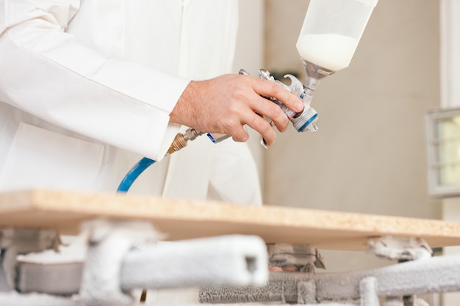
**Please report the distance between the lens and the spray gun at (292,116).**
1.36 m

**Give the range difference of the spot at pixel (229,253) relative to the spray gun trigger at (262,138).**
-0.49 m

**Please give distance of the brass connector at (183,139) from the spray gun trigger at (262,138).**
0.10 m

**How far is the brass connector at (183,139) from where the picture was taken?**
1.40 m

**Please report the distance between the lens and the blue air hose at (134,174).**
1.37 m

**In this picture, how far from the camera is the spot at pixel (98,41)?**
1.49 m

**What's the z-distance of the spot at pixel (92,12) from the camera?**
1.49 m

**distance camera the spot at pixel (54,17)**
1.45 m

